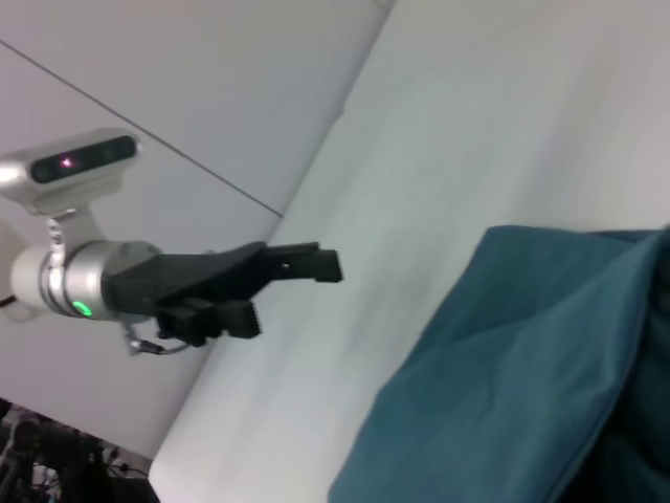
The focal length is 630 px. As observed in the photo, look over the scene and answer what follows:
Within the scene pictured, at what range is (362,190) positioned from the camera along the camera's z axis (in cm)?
73.8

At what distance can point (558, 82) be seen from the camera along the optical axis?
0.497m

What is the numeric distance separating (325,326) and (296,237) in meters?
0.251

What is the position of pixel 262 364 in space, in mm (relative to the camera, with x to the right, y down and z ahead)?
(-90, 125, 725)

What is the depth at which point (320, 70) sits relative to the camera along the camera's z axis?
3.294 feet

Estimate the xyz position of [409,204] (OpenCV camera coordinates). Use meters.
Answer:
(0.066, -0.048, 0.609)

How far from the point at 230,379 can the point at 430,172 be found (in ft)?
1.222

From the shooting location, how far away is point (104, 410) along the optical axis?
87.6 centimetres

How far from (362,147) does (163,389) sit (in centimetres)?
44.1

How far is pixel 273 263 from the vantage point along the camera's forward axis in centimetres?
44.6

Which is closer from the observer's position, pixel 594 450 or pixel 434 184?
pixel 594 450

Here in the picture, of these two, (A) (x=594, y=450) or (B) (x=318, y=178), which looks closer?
(A) (x=594, y=450)

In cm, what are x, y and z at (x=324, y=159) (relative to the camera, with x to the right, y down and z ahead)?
(-2.5, -14.1, 94.0)

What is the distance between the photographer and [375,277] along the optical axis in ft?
1.937

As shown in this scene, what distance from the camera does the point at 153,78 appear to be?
2.918 ft

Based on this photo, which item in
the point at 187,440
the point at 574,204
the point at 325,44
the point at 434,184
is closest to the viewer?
the point at 574,204

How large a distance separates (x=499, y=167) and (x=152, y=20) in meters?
0.601

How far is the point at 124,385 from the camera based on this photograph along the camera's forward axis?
883 millimetres

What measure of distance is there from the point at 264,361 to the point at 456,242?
315 millimetres

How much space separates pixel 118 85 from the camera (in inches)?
34.23

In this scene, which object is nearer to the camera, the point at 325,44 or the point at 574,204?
the point at 574,204

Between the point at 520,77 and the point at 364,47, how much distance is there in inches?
20.89

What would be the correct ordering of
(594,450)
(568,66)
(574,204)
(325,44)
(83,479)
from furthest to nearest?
(83,479) > (325,44) > (568,66) > (574,204) > (594,450)
